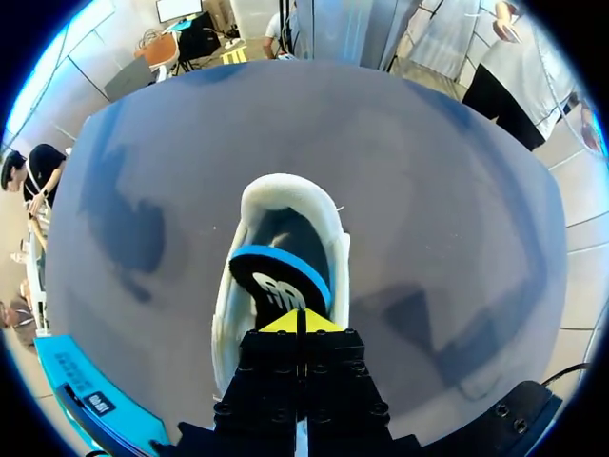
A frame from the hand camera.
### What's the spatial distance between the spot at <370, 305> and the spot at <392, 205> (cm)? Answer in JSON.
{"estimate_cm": 10.8}

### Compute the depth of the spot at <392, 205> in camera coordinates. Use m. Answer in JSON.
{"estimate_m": 0.202}

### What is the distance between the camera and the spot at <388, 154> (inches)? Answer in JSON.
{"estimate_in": 8.4}

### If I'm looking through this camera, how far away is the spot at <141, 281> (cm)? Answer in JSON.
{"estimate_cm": 19.5}

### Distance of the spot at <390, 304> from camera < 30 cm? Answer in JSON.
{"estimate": true}

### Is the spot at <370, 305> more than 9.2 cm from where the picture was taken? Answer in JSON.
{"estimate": true}

